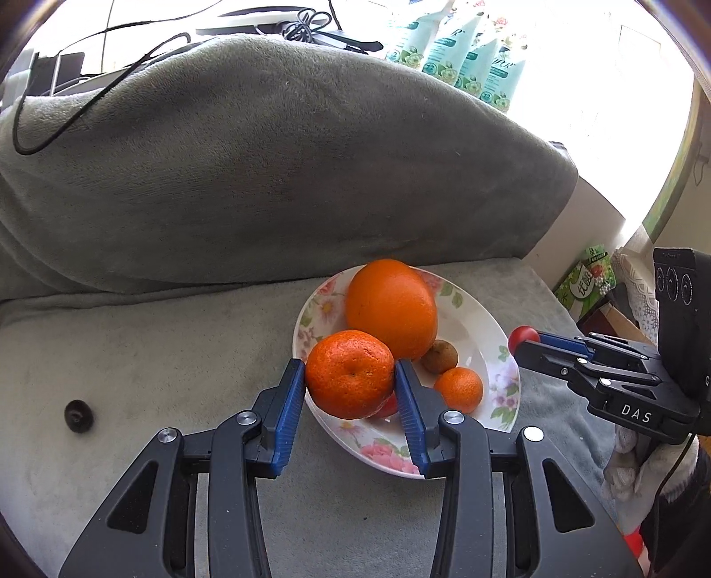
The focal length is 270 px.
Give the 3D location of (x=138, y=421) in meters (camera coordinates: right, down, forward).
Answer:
(-0.142, 0.084, 0.127)

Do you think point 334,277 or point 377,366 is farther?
point 334,277

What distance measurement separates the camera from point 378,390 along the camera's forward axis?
10.8 centimetres

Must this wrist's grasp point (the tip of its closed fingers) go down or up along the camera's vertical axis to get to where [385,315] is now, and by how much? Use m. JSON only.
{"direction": "up", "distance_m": 0.022}

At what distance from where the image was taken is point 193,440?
0.067 meters

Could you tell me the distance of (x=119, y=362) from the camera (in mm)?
148

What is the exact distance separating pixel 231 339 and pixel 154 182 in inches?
4.91

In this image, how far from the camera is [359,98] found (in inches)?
5.56

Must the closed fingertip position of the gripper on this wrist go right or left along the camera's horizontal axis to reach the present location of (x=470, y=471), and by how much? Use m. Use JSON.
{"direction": "right", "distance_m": 0.031}

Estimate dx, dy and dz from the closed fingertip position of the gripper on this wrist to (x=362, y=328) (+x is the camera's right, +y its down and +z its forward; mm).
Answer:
(8, -14, 45)

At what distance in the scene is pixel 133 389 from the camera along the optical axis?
14.0 centimetres

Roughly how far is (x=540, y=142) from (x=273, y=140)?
0.958 ft

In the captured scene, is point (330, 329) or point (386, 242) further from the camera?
point (386, 242)

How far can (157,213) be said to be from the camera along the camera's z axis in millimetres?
139

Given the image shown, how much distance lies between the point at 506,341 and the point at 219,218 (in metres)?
0.249

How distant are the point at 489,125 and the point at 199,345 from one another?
30.6cm

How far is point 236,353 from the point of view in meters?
0.185

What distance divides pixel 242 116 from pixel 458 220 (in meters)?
0.235

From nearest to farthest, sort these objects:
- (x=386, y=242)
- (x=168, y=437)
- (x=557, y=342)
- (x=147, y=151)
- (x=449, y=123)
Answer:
(x=168, y=437), (x=147, y=151), (x=557, y=342), (x=449, y=123), (x=386, y=242)

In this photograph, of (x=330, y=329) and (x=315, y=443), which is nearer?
(x=315, y=443)

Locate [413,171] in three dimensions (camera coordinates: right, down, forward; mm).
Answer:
(53, -103, 205)

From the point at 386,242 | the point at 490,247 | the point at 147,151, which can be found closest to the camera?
the point at 147,151

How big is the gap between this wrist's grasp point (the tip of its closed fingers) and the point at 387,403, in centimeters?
5.3

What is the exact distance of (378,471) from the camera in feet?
0.491

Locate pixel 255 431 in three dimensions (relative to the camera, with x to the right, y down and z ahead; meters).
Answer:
(-0.030, 0.042, 0.074)

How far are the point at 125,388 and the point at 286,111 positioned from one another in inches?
8.35

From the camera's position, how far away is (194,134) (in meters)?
0.113
